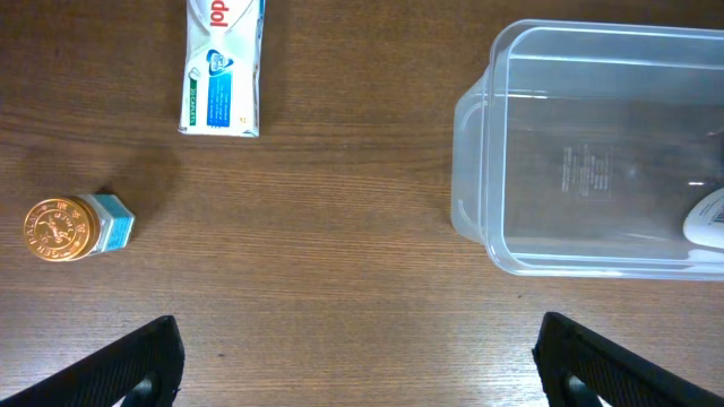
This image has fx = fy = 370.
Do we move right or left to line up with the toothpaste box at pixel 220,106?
left
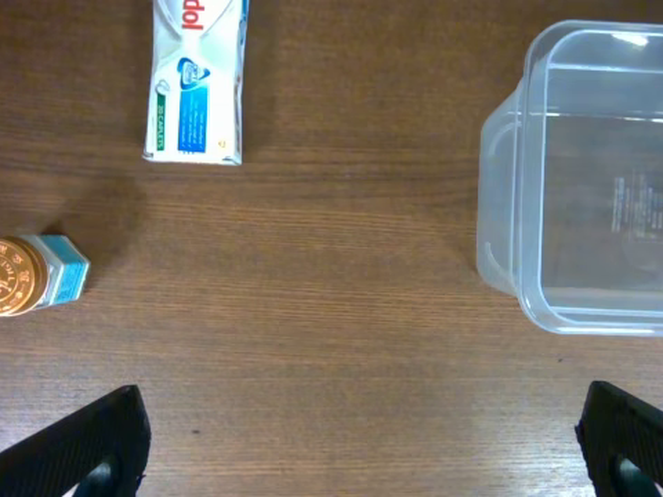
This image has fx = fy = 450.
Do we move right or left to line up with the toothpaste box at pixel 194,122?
left
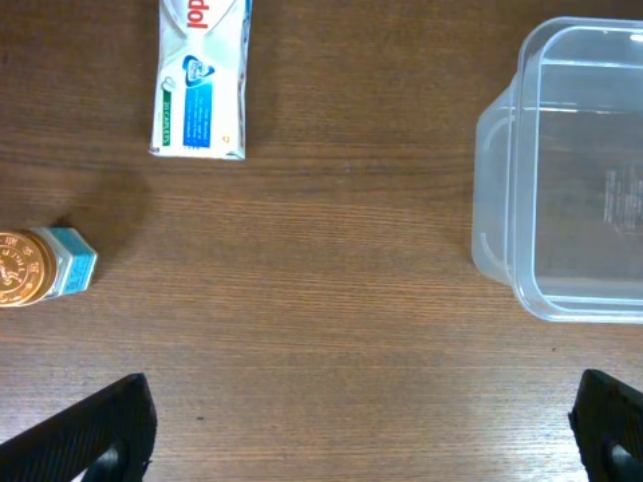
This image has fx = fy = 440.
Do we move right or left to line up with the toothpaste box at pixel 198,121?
left
